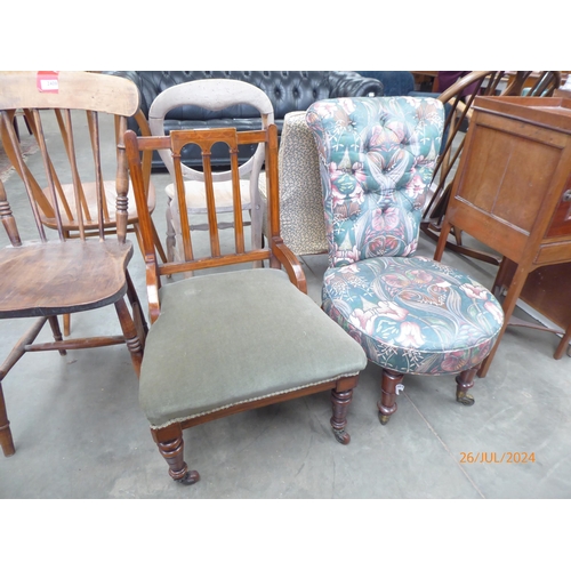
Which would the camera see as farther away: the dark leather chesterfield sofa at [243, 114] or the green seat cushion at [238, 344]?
The dark leather chesterfield sofa sits farther back.
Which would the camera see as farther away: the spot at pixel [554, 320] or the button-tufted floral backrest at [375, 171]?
The spot at pixel [554, 320] sits farther back.
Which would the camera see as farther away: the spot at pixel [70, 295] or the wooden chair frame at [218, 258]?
The wooden chair frame at [218, 258] sits farther back.
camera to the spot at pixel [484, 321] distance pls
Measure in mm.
1202 mm.
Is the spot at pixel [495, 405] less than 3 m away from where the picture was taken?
Yes.
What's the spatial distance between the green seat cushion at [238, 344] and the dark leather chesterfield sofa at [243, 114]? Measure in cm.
They're about 243.7 cm apart.
